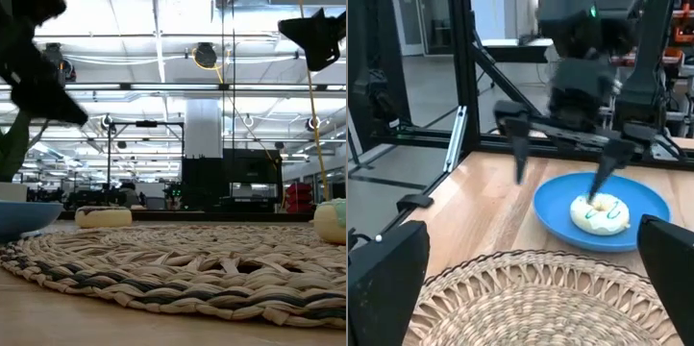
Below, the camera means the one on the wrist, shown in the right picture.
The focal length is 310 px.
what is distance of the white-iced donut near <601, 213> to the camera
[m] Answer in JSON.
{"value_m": 0.428}
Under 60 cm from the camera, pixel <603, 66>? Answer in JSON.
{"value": true}
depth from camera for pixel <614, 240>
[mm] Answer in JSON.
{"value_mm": 417}
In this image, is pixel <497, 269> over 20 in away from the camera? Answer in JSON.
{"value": false}
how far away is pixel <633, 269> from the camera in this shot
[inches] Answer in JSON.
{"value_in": 15.2}
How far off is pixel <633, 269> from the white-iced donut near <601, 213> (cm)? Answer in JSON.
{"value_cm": 8.1}
